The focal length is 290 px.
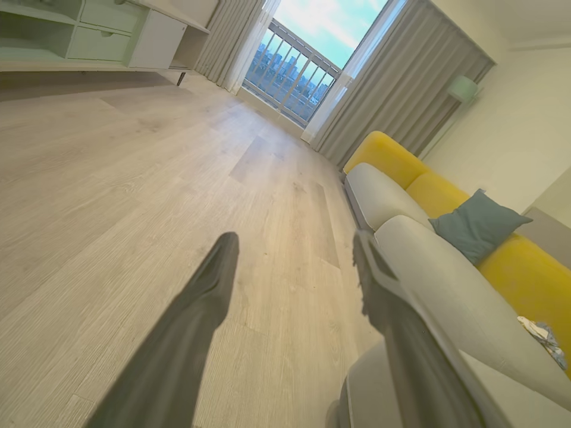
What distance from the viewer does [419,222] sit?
1849mm

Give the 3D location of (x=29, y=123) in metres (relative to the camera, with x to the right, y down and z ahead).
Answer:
(-0.880, -0.312, 1.014)

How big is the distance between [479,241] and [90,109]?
217.3cm

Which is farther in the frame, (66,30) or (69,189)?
(66,30)

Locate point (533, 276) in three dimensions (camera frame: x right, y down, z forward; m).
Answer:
(1.267, 0.325, 1.397)

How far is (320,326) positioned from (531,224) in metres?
1.702

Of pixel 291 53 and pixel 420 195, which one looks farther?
pixel 291 53

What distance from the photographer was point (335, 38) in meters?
3.339

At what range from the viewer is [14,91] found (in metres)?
1.101

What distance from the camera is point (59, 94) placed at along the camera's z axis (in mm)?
1265

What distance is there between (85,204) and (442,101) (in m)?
3.874

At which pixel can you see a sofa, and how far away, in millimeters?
(527, 285), 1399 millimeters

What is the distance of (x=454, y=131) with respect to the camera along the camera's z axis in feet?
10.933

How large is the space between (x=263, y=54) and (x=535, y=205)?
3.154 m

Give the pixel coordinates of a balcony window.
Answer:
(306, 65)

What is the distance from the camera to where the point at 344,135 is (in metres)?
3.680

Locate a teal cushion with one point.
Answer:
[476,223]

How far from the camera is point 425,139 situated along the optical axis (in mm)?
3664

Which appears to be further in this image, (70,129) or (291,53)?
(291,53)

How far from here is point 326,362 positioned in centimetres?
91.1
